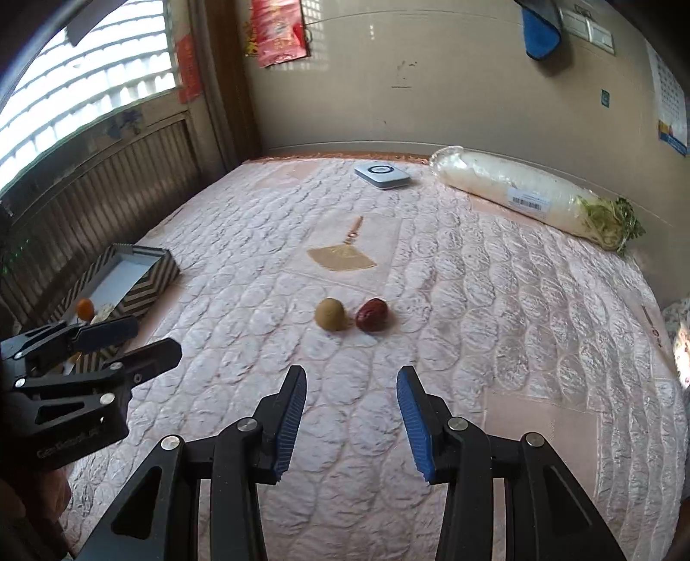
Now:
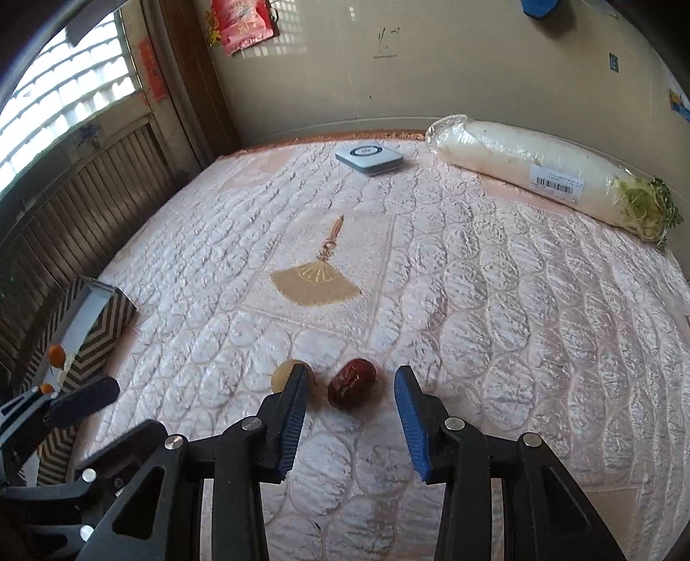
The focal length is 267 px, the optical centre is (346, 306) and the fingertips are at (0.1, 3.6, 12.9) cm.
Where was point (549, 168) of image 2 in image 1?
[523, 190]
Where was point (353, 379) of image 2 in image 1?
[374, 308]
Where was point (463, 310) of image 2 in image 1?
[447, 279]
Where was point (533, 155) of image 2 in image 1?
[511, 179]
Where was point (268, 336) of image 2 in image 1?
[308, 288]
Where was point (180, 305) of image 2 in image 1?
[228, 268]
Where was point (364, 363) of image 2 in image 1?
[379, 302]
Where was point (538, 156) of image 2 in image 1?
[515, 180]
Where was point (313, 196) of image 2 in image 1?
[337, 200]
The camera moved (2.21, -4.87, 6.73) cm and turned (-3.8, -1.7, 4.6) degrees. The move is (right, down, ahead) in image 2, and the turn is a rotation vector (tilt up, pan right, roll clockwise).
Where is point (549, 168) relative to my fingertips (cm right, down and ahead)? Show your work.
Match in image 1: (523, 190)
Lens distortion: too large to triangulate
Estimated depth ≈ 17.6 cm
Right of the camera ≈ 19.7 cm
Down from the camera ≈ -13.4 cm
Offset = (right, down, depth) - fingertips = (19.7, -13.4, 17.6) - (0.1, 3.6, 12.9) = (19.6, -17.0, 4.7) cm
Between the fingers? no
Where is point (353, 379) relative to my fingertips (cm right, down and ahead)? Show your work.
Match in image 1: (374, 308)
Lens distortion: small
Without the rotation = (374, 308) rotated by (3.8, 1.7, -4.6) degrees = (381, 288)
Disparity in y = 288 - 379 = -91 px
Pixels from centre = 288 - 306 = -18 px
Depth = (focal length · move down - pixels from centre · move ahead) / disparity = (267 · (-4.87) - (-18) · 6.73) / (-91) = (-1300.29 - (-121.14)) / (-91) = -1179.15 / (-91) = 13.0 cm
Right of the camera = (x - centre x) · depth / focal length = (353 - 346) · 13.0 / 267 = 0.3 cm
Down from the camera = (y - centre y) · depth / focal length = (379 - 306) · 13.0 / 267 = 3.6 cm
Offset = (right, down, depth) - fingertips = (0.3, 3.6, 13.0) - (0.1, 3.6, 12.9) = (0.2, 0.0, 0.1) cm
Between the fingers? yes
